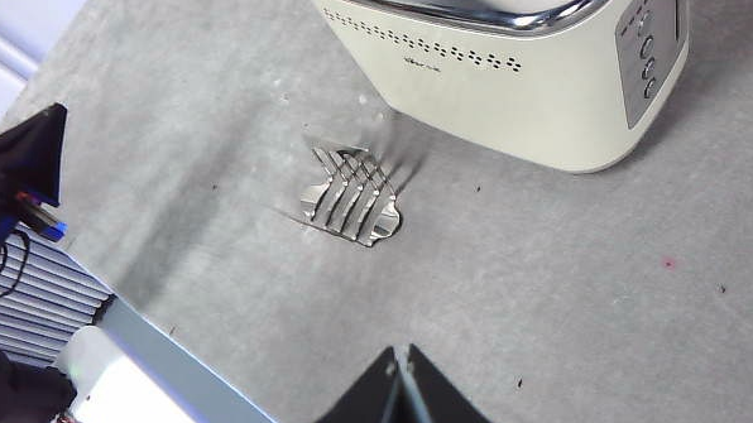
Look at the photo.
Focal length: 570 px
If we only count the gripper's forward direction, how far is the toaster from the fingertips? In cm, please. Return JSON.
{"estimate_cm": 23.1}
If we only count the gripper's forward direction, how far is the button at [646, 19] from the fingertips? In cm, please. Return JSON.
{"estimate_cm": 25.2}
Does the button at [646, 19] lie on the left-hand or right-hand side of the gripper? Return JSON.
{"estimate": "right"}
Is the toaster on the left or right of the gripper as seen in the photo? Return JSON.
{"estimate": "right"}
